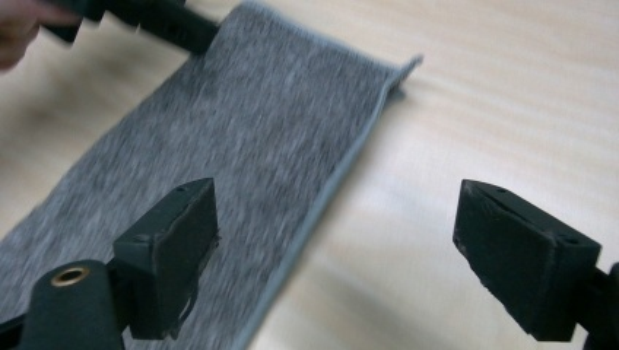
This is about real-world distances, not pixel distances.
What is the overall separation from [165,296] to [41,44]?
0.980 ft

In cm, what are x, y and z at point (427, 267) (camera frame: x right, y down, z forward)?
(5.4, 4.3, 14.6)

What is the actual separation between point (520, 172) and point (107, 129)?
24.7cm

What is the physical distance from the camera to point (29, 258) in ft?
0.564

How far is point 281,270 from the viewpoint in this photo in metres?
0.153

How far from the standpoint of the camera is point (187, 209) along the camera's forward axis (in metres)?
0.078

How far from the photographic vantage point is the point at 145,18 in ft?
0.549

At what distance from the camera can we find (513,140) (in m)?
0.170

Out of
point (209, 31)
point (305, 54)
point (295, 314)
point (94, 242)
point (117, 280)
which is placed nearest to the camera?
point (117, 280)

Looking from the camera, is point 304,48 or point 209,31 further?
point 304,48

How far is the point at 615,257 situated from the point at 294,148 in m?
0.159

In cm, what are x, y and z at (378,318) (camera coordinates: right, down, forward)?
(3.1, 6.3, 13.9)

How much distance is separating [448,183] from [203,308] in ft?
0.446

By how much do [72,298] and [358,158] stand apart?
0.468 feet

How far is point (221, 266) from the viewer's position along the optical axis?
0.515 feet

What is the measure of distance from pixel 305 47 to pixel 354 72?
0.130 feet

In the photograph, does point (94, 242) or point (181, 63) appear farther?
point (181, 63)

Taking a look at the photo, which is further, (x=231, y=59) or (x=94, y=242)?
(x=231, y=59)

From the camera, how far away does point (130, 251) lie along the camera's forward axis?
0.063 m

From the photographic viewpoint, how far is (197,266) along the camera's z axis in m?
0.083

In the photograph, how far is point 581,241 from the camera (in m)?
0.063

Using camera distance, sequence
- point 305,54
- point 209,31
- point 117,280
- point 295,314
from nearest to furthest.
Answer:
1. point 117,280
2. point 295,314
3. point 209,31
4. point 305,54

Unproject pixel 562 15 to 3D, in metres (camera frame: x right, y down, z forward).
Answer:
(0.166, -0.104, 0.206)
